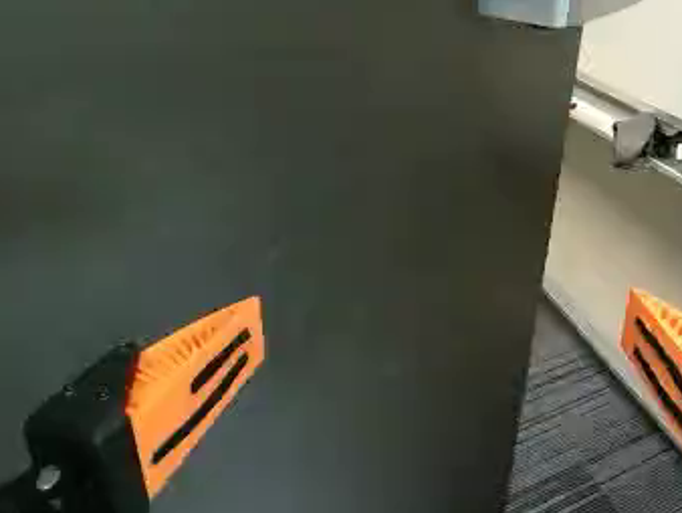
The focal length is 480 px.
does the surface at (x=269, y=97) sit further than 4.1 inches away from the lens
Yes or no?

yes

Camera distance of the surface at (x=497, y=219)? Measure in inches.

Estimated at 16.8 inches.

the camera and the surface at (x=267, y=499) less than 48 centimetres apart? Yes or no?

yes

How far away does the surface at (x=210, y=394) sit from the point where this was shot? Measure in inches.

Its depth is about 6.7 inches.

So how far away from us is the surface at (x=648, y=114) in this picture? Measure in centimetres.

I'd say 70.8 centimetres.

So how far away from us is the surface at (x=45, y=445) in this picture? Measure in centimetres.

Estimated at 12.3 centimetres.

